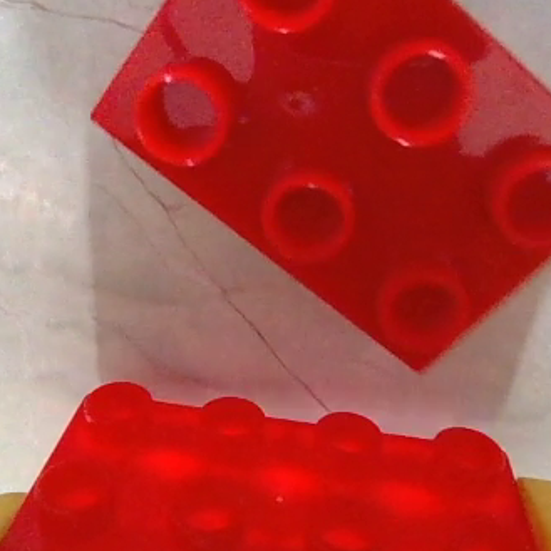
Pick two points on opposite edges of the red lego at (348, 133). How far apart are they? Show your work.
Physical span ~ 3.0 cm
Opposite edges: (251, 241), (461, 11)
Apparent span = sqrt((461 - 251)**2 + (241 - 11)**2) = 311 px
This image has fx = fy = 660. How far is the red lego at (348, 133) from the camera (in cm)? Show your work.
Depth = focal length * physical span / apparent span = 660 * 3.0 / 311 = 6.4 cm
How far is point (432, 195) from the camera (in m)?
0.066
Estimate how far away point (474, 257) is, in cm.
6.9
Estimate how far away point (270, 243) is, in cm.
7.1
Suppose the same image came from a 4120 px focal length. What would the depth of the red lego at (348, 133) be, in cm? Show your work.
Depth = focal length * physical span / apparent span = 4120 * 3.0 / 311 = 39.7 cm
